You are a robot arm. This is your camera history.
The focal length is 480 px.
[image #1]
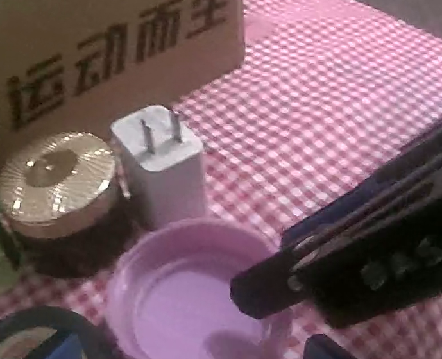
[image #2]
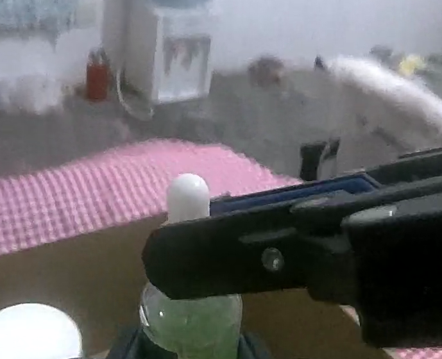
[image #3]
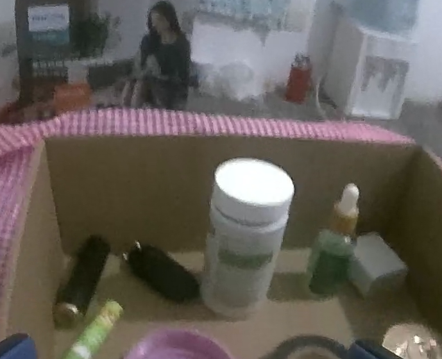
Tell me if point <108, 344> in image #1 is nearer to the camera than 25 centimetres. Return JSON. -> {"result": true}
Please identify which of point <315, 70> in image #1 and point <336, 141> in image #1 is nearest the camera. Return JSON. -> {"result": "point <336, 141> in image #1"}
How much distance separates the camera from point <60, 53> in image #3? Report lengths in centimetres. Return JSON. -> {"result_cm": 107.0}
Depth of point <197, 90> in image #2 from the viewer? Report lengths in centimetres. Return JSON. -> {"result_cm": 179.6}
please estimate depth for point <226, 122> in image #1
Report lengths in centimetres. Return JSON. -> {"result_cm": 27.2}
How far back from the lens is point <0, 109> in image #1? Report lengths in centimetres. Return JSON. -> {"result_cm": 18.9}
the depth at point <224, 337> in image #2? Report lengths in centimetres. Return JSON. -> {"result_cm": 11.6}
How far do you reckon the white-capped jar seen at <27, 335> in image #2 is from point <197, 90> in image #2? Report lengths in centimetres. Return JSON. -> {"result_cm": 165.5}
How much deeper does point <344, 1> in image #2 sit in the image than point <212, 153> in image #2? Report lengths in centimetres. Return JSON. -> {"result_cm": 162.0}
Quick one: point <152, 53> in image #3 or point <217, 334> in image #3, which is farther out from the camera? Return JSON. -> {"result": "point <152, 53> in image #3"}
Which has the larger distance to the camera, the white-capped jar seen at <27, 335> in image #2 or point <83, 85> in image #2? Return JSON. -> {"result": "point <83, 85> in image #2"}
